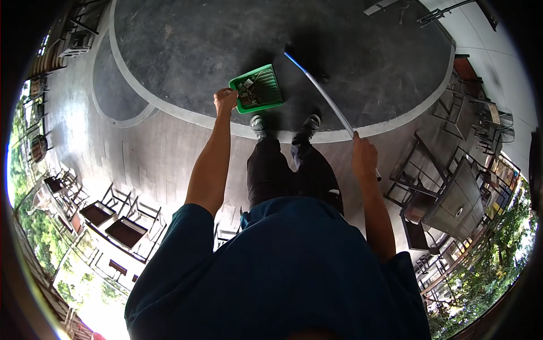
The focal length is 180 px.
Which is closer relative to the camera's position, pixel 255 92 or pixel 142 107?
pixel 255 92

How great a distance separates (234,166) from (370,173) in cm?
152.7

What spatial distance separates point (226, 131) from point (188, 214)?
24.1 centimetres

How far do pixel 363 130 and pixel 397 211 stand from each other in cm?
184.2

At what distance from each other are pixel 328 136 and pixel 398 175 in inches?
45.93

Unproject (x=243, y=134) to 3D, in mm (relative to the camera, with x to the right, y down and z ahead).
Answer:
(-236, -268, 1235)

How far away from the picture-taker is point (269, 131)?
1.235 metres

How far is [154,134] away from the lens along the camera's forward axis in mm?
1590

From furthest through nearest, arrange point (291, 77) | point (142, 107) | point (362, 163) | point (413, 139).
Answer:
point (413, 139) → point (142, 107) → point (291, 77) → point (362, 163)

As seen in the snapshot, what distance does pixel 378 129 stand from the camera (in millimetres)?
1227

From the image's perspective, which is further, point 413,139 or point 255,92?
point 413,139

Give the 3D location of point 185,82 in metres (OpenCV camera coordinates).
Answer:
(-0.681, -0.666, 1.067)

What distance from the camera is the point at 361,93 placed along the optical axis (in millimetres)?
1090

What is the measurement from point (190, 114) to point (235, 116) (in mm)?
354

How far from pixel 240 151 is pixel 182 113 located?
2.207 feet

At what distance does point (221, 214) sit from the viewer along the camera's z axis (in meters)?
2.068

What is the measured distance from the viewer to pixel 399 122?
1.177m

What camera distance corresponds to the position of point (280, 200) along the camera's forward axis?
0.477 m

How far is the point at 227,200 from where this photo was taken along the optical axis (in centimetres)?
196.0

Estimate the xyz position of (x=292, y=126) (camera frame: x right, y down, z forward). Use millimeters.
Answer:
(123, -321, 1226)

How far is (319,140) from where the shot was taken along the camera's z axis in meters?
1.257

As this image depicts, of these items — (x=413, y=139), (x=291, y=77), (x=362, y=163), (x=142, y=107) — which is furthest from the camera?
(x=413, y=139)
